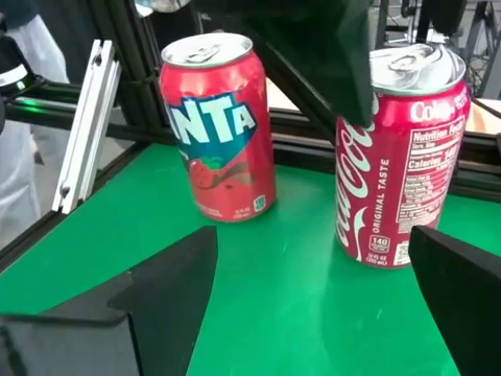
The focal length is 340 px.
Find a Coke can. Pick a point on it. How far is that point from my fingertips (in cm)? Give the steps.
Where the fingertips would meet: pixel (322, 243), depth ≈ 10.9 cm
Coke can: pixel (401, 166), depth ≈ 16.3 cm
Ahead = object depth − fingertip depth = 16.3 − 10.9 = 5.4 cm
Right of the fingertips ≈ 4.3 cm
Down from the fingertips ≈ -2.7 cm
Distance = √(ahead² + right² + down²) = √(5.4² + 4.3² + (-2.7)²) = 7.4 cm
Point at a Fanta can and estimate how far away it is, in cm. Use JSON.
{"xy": [218, 124], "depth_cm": 19.8}
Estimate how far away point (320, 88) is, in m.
0.131
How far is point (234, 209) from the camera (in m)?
0.243
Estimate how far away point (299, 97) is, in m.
0.264
